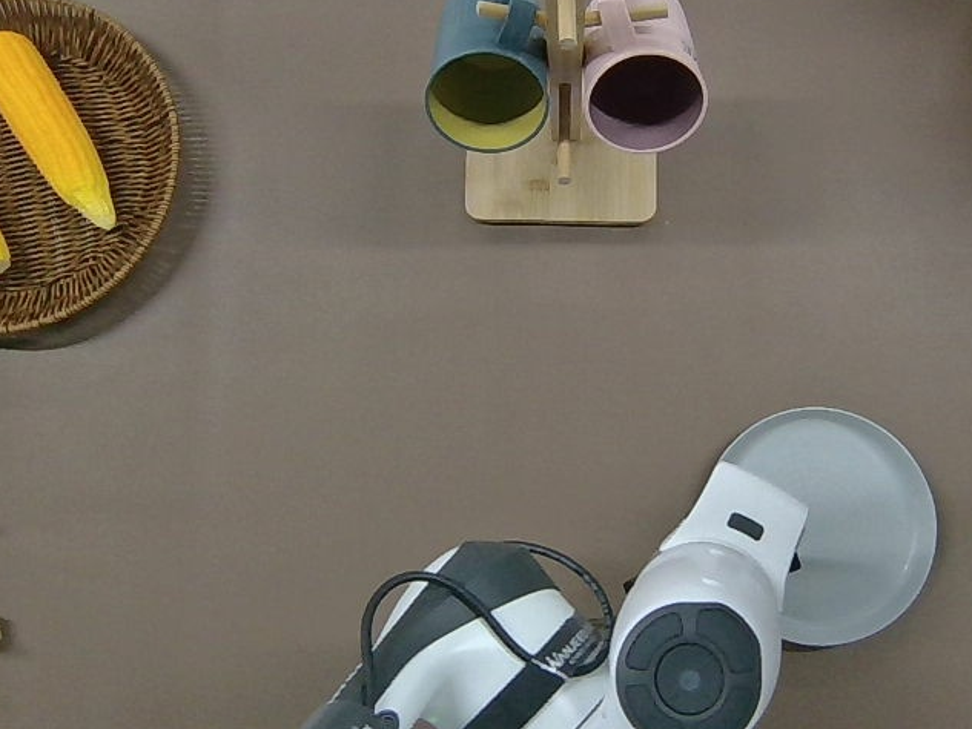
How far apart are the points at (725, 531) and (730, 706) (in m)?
0.156
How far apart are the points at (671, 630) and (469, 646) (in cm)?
10.9
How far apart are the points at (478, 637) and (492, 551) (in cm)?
5.0
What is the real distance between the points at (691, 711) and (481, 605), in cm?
12.2
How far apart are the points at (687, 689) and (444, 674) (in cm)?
12.4
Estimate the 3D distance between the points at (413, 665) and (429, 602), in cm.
3.5
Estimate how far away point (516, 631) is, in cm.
54.7
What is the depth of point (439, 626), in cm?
53.6
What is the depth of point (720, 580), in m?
0.530
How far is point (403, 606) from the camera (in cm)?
56.2
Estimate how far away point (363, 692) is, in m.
0.497
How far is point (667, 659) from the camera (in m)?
0.495
